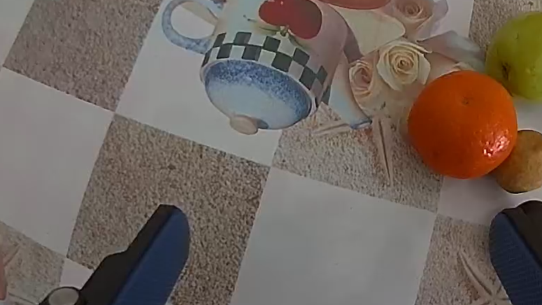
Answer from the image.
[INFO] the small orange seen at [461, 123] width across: 4 centimeters.
